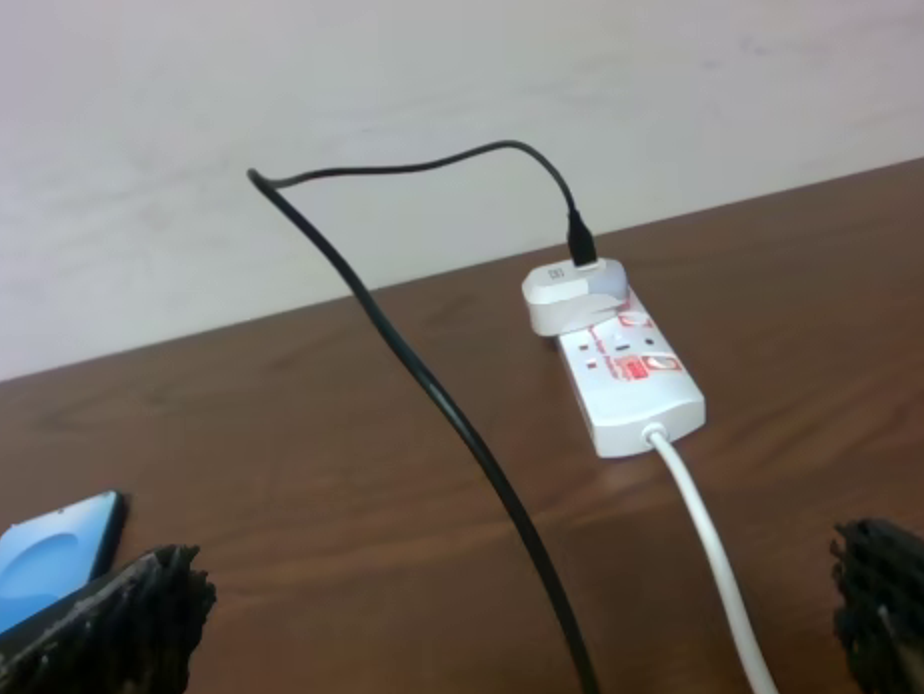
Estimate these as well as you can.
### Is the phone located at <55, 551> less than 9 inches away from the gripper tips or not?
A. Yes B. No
B

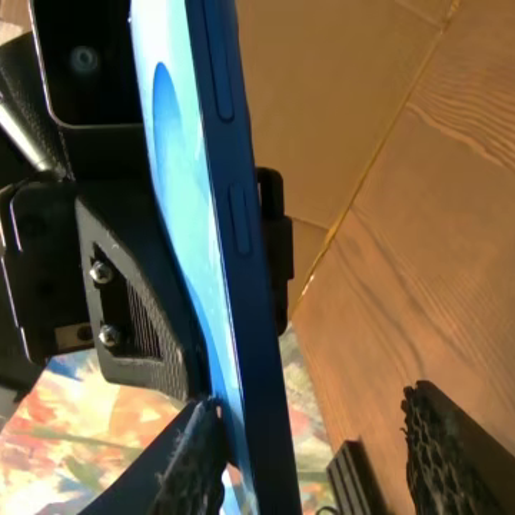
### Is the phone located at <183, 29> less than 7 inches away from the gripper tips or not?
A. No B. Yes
B

